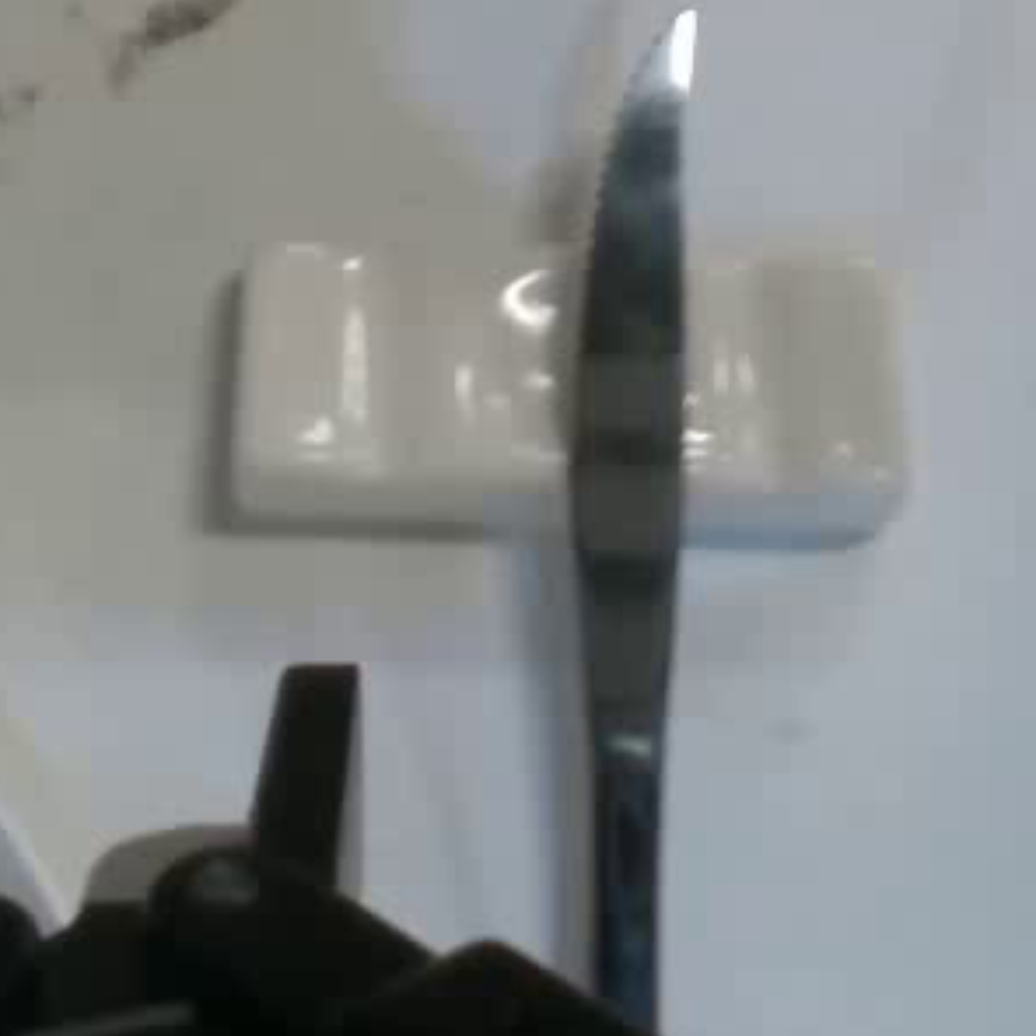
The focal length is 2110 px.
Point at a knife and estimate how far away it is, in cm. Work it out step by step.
Position in the image: (624, 425)
Edges: (571, 516), (679, 520)
Size in the image = √((679 - 571)² + (520 - 516)²) = 108 px
Real size ≈ 1.6 cm
Depth = focal length · real size / size in the image = 2110 · 1.6 / 108 = 31.3 cm
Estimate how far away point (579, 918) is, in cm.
31.9
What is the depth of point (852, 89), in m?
0.363
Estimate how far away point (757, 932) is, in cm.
32.0
